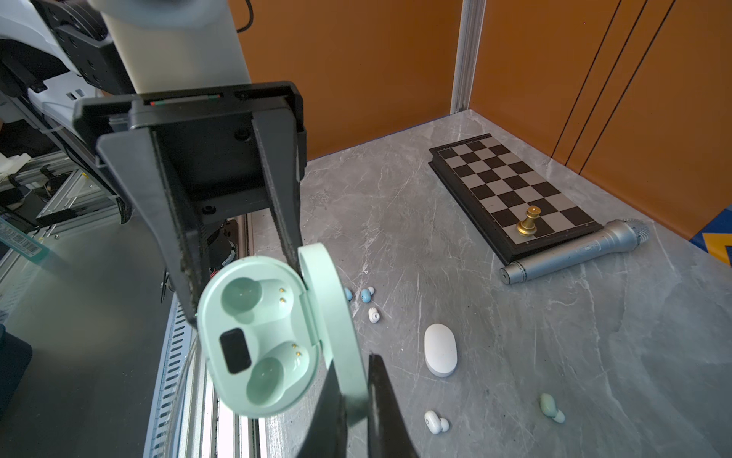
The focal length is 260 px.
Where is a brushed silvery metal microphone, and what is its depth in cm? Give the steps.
Location: (623, 234)
Edges: (500, 270), (648, 227)
Apparent size = √((648 − 500)² + (270 − 227)²) = 154 px
Actual size ≈ 23.3 cm
Distance from the camera = focal length × actual size / apparent size = 260 × 23.3 / 154 = 39.3 cm
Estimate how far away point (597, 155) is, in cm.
53.3
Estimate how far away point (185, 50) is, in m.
0.11
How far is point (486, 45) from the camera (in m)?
0.71
